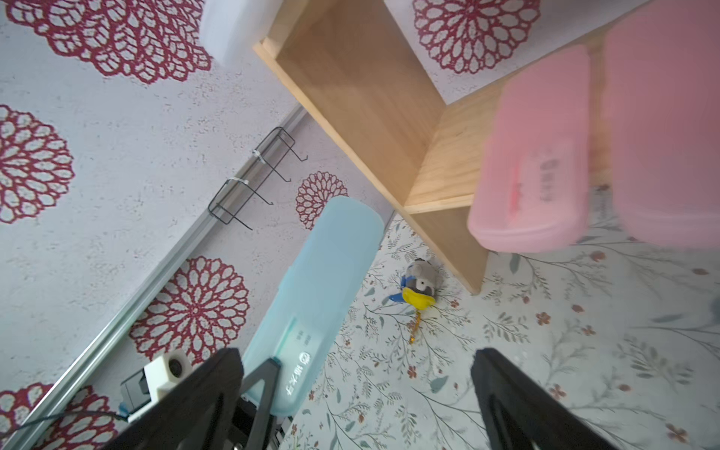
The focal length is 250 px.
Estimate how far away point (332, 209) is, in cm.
31.3
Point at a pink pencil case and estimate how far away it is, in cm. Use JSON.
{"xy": [528, 210], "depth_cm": 17.5}
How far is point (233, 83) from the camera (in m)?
0.580
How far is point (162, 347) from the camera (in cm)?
49.0
